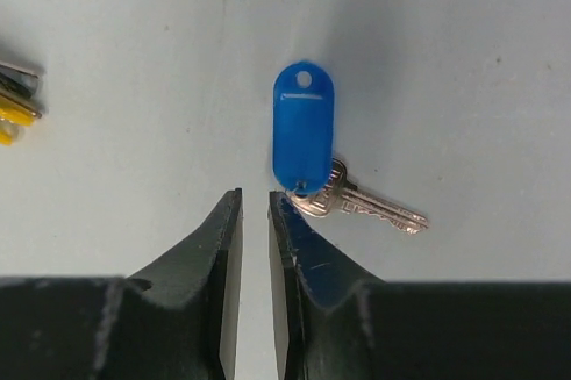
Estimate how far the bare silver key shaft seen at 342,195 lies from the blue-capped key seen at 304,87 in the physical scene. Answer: around 44 millimetres
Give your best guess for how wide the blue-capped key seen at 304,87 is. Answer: around 22 millimetres
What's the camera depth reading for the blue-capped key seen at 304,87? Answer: around 165 millimetres
